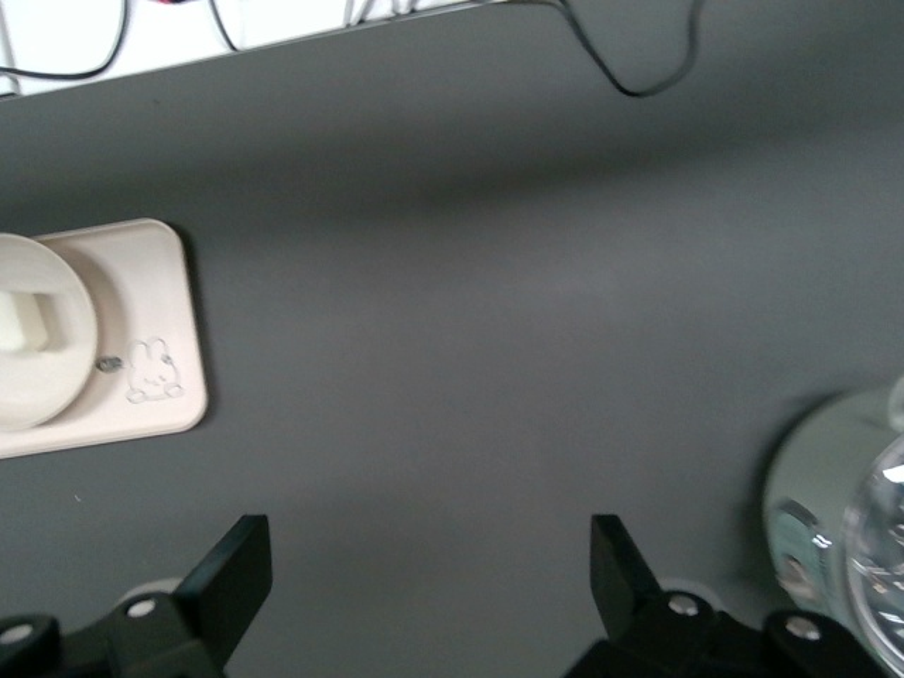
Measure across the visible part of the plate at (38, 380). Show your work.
Real size ≈ 18.2 cm
Edges: (48, 249), (48, 420)
Size in the image = 420 − 249 = 171 px
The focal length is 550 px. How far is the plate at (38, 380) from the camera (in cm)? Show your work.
Distance = focal length × real size ÷ size in the image = 550 × 18.2 ÷ 171 = 58.5 cm
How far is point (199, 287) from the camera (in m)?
0.577
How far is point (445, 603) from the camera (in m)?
0.577
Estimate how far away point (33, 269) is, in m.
0.579
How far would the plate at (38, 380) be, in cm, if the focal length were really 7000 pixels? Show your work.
Distance = focal length × real size ÷ size in the image = 7000 × 18.2 ÷ 171 = 745.0 cm
